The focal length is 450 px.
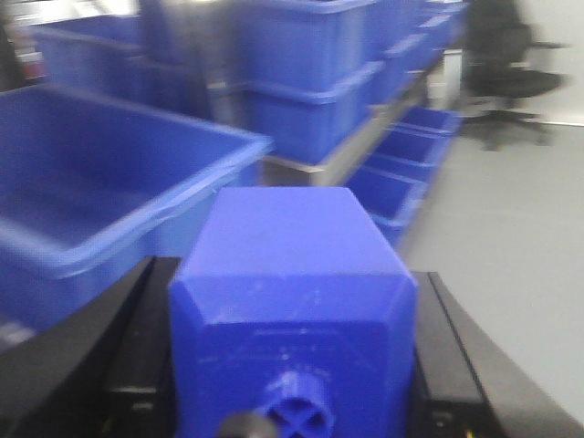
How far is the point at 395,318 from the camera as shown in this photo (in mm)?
74

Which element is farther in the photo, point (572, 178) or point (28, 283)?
point (572, 178)

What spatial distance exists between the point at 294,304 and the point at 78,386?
36 millimetres

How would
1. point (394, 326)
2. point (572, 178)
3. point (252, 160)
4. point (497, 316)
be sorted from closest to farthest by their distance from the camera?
point (394, 326)
point (252, 160)
point (497, 316)
point (572, 178)

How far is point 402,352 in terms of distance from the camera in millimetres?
77

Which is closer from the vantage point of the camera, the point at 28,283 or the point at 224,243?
the point at 224,243

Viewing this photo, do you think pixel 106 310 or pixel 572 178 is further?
pixel 572 178

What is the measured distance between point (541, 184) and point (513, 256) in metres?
0.730

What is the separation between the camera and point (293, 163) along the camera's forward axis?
0.883 m

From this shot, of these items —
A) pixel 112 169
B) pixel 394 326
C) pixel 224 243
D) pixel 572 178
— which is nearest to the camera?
pixel 394 326

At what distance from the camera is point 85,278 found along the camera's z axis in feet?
1.319

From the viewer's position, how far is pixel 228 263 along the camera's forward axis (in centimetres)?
8.5

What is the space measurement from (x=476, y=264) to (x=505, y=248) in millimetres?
178

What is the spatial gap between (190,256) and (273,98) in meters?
0.787

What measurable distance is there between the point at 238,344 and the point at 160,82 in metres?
0.885

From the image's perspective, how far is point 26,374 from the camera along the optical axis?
67 millimetres

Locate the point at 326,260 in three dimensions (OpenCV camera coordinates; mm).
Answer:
(9, 12, 86)

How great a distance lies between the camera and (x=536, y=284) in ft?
5.222

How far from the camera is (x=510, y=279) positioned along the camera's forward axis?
1616 millimetres

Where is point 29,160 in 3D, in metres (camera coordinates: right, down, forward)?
(-0.439, -0.067, 0.793)

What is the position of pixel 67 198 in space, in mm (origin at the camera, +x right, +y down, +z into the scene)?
(-373, 1, 791)

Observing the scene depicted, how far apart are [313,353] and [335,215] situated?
0.135 feet

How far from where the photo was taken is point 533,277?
1621 millimetres
